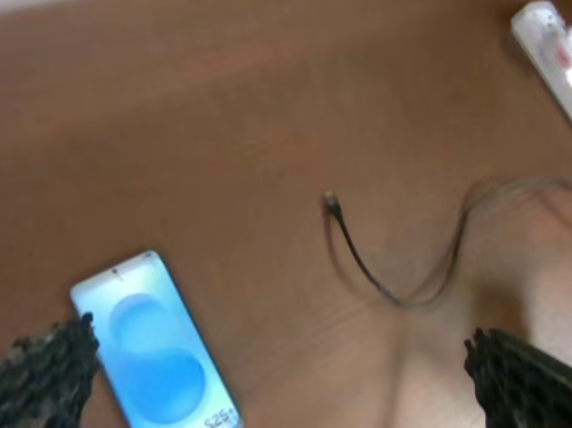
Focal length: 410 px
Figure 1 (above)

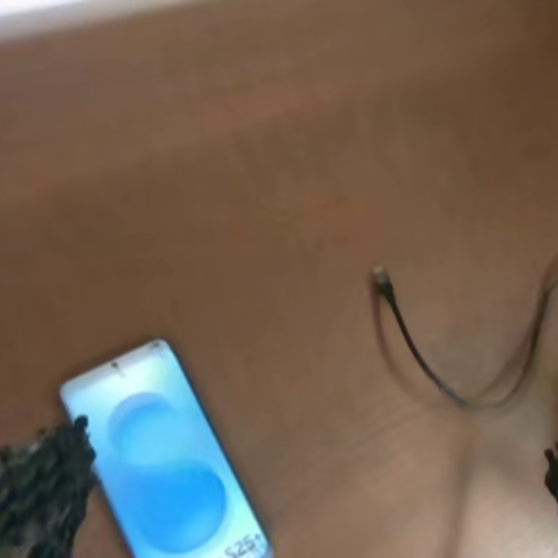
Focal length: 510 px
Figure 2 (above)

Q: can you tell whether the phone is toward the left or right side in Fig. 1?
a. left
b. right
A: a
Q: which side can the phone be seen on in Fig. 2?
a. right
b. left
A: b
